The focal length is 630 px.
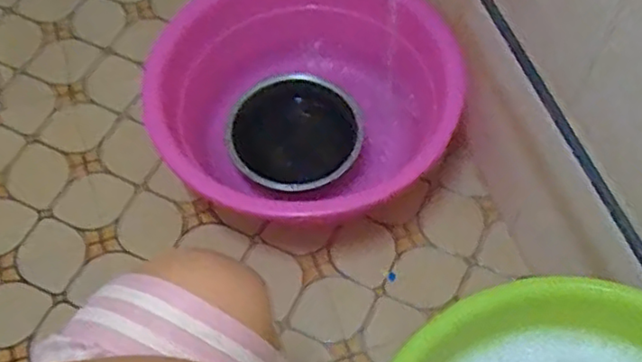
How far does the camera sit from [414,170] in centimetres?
84.9

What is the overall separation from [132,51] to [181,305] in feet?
2.844

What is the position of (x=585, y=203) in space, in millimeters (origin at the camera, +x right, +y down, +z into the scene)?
(336, 30, 786)

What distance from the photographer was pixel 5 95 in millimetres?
1124

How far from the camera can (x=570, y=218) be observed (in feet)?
2.668

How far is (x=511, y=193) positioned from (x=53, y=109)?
0.753 metres

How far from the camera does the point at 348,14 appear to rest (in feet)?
3.478

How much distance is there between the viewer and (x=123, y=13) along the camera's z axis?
1199 millimetres

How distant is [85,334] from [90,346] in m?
0.011

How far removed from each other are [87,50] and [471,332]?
0.929m

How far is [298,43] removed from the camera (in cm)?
105.5

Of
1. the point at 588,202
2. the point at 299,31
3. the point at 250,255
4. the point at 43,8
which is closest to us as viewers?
the point at 588,202

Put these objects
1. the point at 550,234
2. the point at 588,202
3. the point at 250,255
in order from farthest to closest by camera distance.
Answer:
the point at 250,255
the point at 550,234
the point at 588,202

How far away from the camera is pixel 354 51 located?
108.4 cm

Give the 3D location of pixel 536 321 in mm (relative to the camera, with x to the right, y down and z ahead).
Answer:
(182, 118, 513)

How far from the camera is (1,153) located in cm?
106.3

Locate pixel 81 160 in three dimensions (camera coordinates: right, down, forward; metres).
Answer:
(-0.382, -0.029, 1.050)

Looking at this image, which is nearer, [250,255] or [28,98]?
[250,255]

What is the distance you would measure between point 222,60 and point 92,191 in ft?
0.951

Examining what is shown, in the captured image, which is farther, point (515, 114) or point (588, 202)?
point (515, 114)

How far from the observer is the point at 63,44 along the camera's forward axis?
3.838ft

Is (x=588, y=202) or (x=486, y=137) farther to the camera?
(x=486, y=137)

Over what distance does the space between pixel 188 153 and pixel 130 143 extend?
0.146 metres
